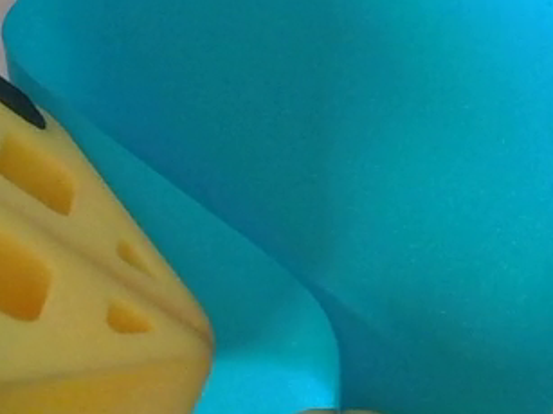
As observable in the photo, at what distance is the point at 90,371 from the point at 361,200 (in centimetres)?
4.2

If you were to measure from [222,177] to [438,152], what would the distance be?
0.031 m

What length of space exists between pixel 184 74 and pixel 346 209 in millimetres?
31

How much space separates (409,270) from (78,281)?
40 mm

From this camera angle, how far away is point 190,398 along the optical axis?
0.082 m

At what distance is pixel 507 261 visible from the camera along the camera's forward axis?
0.270 feet

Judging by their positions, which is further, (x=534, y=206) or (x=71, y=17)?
(x=71, y=17)

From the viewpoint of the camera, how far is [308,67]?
0.306ft

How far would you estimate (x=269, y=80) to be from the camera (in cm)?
9.6

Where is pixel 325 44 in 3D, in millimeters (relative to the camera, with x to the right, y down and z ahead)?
(6, -21, 92)

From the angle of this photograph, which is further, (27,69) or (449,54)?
(27,69)

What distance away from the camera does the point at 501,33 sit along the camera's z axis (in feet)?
0.266

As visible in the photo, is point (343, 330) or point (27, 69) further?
point (27, 69)

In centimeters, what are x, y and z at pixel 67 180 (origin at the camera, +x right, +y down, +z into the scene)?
(-2.5, -0.3, 8.6)

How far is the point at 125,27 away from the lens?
0.351 ft

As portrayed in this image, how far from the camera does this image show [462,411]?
0.281ft

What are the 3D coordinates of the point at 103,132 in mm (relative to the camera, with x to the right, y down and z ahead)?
(-26, -11, 110)

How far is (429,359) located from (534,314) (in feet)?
0.046

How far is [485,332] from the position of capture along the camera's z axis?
0.084m

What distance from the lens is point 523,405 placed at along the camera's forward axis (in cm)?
8.3
